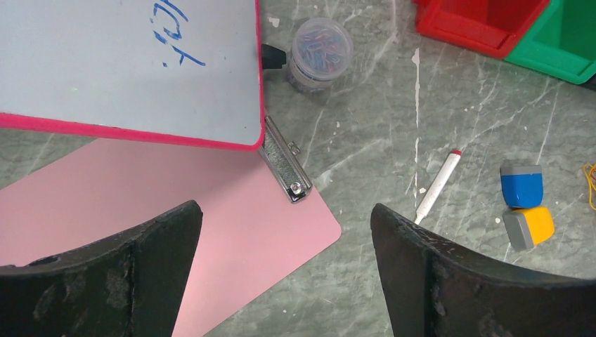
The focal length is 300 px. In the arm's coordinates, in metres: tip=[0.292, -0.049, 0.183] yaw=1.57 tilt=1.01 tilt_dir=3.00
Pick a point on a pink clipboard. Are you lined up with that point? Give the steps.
Pink clipboard: pixel (121, 180)
Going straight down, the gripper lands at: (254, 204)
Error right in the image: about -0.131 m
Error up in the image: about 0.022 m
Image right, in the arm's axes = (cos(yaw), sin(yaw)) = (cos(1.57), sin(1.57)) = (0.001, 1.000)
Image up, in the arm's axes = (-sin(yaw), cos(yaw)) = (-1.000, 0.001)
Move = error right * image right + error up * image up = -0.131 * (0.001, 1.000) + 0.022 * (-1.000, 0.001) = (-0.022, -0.131) m
Goal = tip + move = (0.292, -0.049) + (-0.022, -0.131) = (0.270, -0.180) m
Distance to move = sqrt((-0.022)^2 + (-0.131)^2) = 0.133 m
Lined up (within 0.02 m)? 0.133 >= 0.02, so no
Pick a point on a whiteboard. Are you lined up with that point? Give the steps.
Whiteboard: pixel (143, 66)
Going straight down, the gripper lands at: (254, 204)
Error right in the image: about -0.081 m
Error up in the image: about 0.083 m
Image right, in the arm's axes = (cos(yaw), sin(yaw)) = (cos(1.57), sin(1.57)) = (0.001, 1.000)
Image up, in the arm's axes = (-sin(yaw), cos(yaw)) = (-1.000, 0.001)
Move = error right * image right + error up * image up = -0.081 * (0.001, 1.000) + 0.083 * (-1.000, 0.001) = (-0.083, -0.081) m
Goal = tip + move = (0.292, -0.049) + (-0.083, -0.081) = (0.209, -0.130) m
Distance to move = sqrt((-0.083)^2 + (-0.081)^2) = 0.116 m
Lined up (within 0.02 m)? 0.116 >= 0.02, so no
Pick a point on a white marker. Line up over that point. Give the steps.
White marker: pixel (454, 156)
Going straight down, the gripper lands at: (254, 204)
Error right in the image: about 0.236 m
Error up in the image: about 0.061 m
Image right, in the arm's axes = (cos(yaw), sin(yaw)) = (cos(1.57), sin(1.57)) = (0.001, 1.000)
Image up, in the arm's axes = (-sin(yaw), cos(yaw)) = (-1.000, 0.001)
Move = error right * image right + error up * image up = 0.236 * (0.001, 1.000) + 0.061 * (-1.000, 0.001) = (-0.061, 0.236) m
Goal = tip + move = (0.292, -0.049) + (-0.061, 0.236) = (0.231, 0.187) m
Distance to move = sqrt((-0.061)^2 + 0.236^2) = 0.244 m
Lined up before the move (within 0.02 m)? 0.244 >= 0.02, so no
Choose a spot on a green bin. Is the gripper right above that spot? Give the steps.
Green bin: pixel (555, 49)
Going straight down, the gripper lands at: (254, 204)
Error right in the image: about 0.364 m
Error up in the image: about 0.198 m
Image right, in the arm's axes = (cos(yaw), sin(yaw)) = (cos(1.57), sin(1.57)) = (0.001, 1.000)
Image up, in the arm's axes = (-sin(yaw), cos(yaw)) = (-1.000, 0.001)
Move = error right * image right + error up * image up = 0.364 * (0.001, 1.000) + 0.198 * (-1.000, 0.001) = (-0.198, 0.364) m
Goal = tip + move = (0.292, -0.049) + (-0.198, 0.364) = (0.094, 0.315) m
Distance to move = sqrt((-0.198)^2 + 0.364^2) = 0.414 m
Lined up (within 0.02 m)? 0.414 >= 0.02, so no
